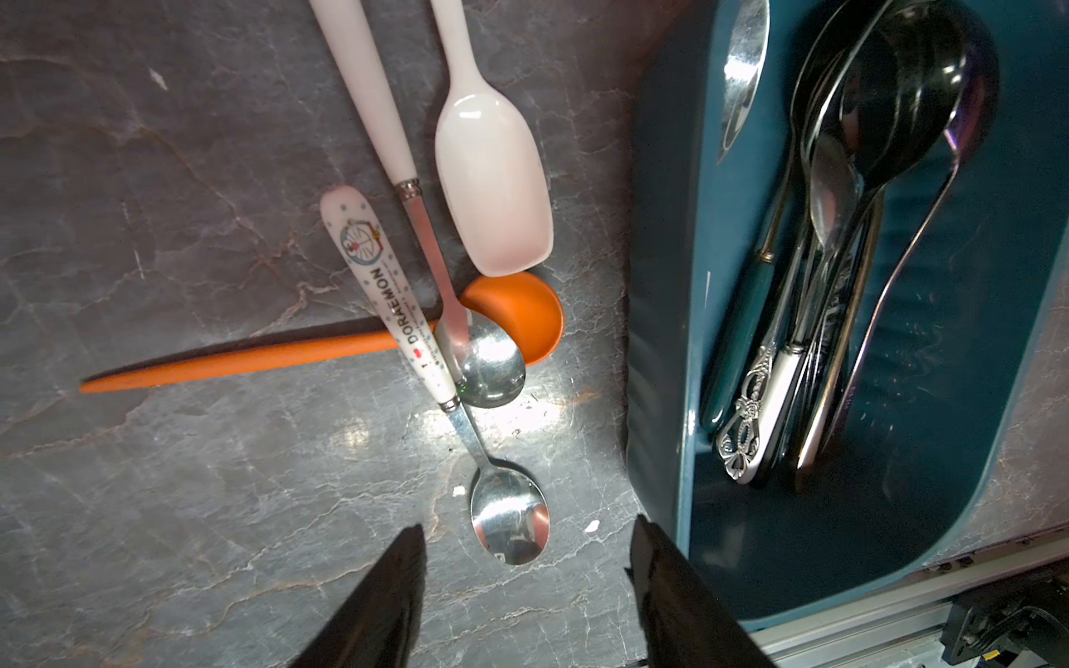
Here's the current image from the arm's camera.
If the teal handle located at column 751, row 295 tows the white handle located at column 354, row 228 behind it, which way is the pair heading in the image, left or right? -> Right
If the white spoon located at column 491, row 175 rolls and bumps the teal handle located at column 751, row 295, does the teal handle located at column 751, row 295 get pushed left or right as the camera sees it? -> Right
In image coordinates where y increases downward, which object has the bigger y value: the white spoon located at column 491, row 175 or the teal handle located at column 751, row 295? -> The teal handle
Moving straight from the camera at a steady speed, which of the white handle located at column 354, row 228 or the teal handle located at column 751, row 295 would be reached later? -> The teal handle
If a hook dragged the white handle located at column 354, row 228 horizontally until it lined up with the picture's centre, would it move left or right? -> Right
